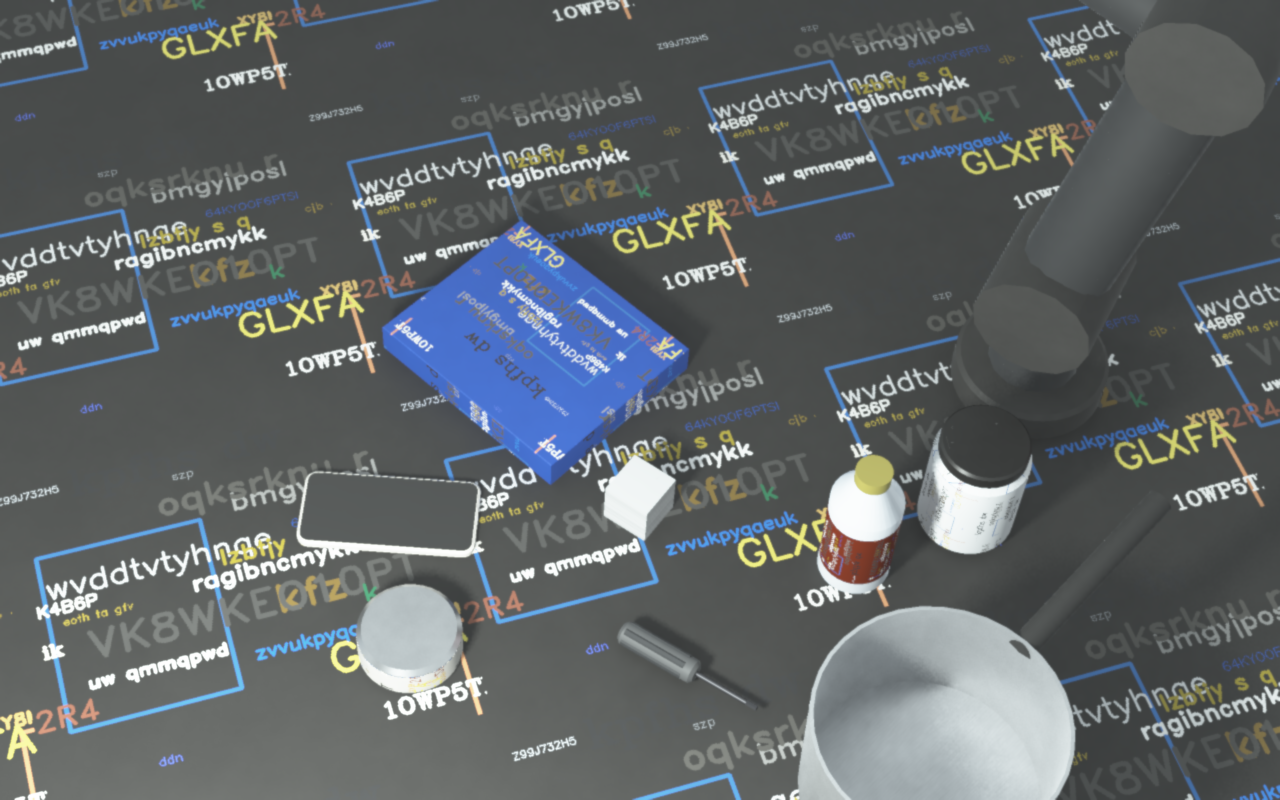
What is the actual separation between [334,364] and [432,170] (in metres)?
0.240

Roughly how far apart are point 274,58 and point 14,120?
0.253m

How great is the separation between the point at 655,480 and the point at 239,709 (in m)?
0.388

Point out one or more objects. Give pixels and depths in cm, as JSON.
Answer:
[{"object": "box", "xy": [535, 350], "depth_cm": 200.7}, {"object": "phone", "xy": [389, 514], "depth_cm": 193.1}]

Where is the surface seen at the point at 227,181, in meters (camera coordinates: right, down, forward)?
(-0.385, -0.204, 2.142)

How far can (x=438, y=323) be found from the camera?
2019 mm

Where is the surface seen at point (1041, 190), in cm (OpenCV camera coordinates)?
(38.1, -19.9, 218.0)

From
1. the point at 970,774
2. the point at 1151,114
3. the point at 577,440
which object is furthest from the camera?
the point at 577,440

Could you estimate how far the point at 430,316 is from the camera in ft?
6.639

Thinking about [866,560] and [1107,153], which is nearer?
[1107,153]

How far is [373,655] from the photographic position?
1823 millimetres

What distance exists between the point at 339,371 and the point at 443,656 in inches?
12.66

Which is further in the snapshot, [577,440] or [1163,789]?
[577,440]

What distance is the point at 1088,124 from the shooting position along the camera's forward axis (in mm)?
2231

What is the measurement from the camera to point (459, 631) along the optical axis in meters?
1.841

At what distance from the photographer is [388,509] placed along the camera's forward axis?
76.12 inches

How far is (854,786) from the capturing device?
1810 millimetres

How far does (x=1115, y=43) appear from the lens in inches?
90.36
